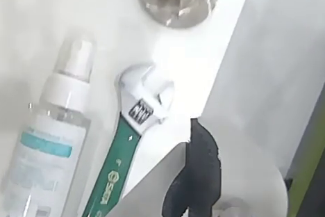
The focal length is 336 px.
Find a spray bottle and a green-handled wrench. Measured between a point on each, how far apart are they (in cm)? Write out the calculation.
Spray bottle: pixel (43, 167), depth ~ 19.9 cm
Green-handled wrench: pixel (124, 152), depth ~ 23.4 cm
Difference across the image ~ 4.1 cm
Depth difference = 23.4 - 19.9 = 3.5 cm
Distance = sqrt(difference across the image**2 + depth difference**2) = sqrt(4.1**2 + 3.5**2) = 5.4 cm
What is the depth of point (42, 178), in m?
0.200
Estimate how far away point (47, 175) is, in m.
0.200
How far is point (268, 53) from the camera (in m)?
0.874
